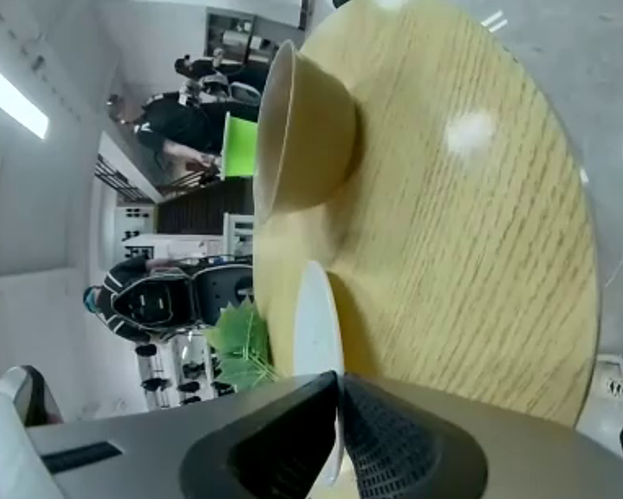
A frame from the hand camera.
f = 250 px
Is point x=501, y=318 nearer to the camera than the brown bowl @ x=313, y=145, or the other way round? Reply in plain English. Depth-wise, of the brown bowl @ x=313, y=145 and point x=501, y=318, the nearer is point x=501, y=318.
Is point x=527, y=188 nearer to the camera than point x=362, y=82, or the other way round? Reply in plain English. Depth-wise, of point x=362, y=82 and point x=527, y=188, the nearer is point x=527, y=188.
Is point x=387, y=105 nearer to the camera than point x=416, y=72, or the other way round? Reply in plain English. Depth-wise, of point x=416, y=72 and point x=387, y=105, the nearer is point x=416, y=72.
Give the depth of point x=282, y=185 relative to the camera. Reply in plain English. The distance from the camera to point x=282, y=185 is 4.6in.
